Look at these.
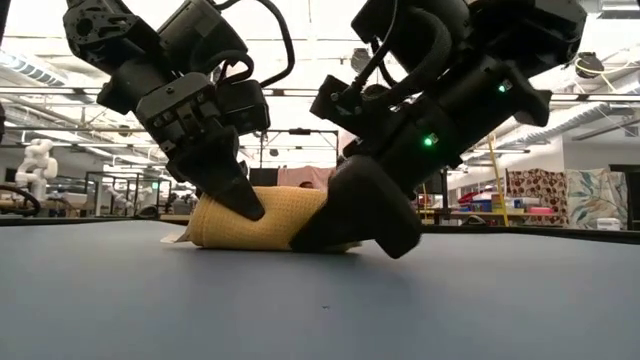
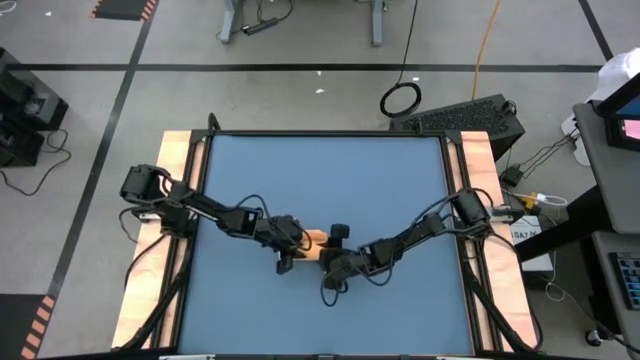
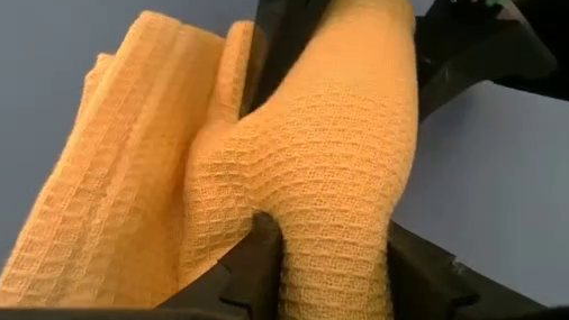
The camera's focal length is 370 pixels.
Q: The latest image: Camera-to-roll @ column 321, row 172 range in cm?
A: About 8.5 centimeters
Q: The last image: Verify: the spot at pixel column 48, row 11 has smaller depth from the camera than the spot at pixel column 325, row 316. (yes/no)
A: No
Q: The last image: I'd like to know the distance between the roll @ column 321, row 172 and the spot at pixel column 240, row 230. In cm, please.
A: About 2.6 centimeters
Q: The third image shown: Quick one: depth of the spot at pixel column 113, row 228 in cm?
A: About 8.7 centimeters
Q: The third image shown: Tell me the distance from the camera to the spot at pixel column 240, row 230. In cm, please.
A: About 9.3 centimeters
